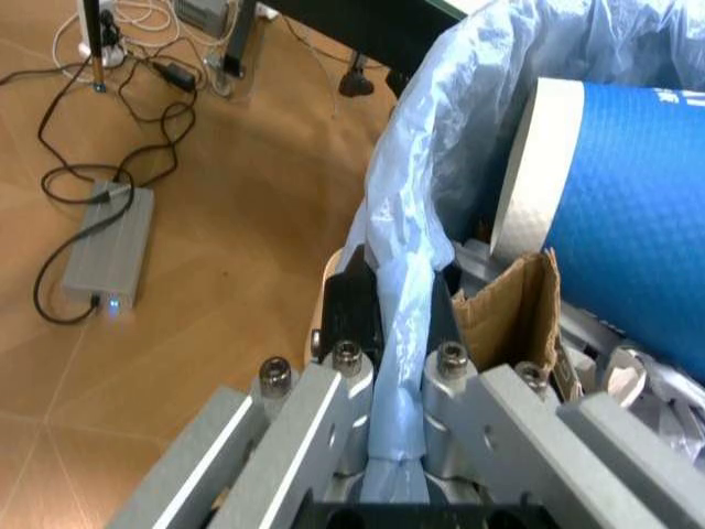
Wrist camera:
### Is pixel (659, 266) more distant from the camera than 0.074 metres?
yes

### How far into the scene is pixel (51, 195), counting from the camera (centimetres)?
87 centimetres or so.

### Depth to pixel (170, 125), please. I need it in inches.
It's about 44 inches away.

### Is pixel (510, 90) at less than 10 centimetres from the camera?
no

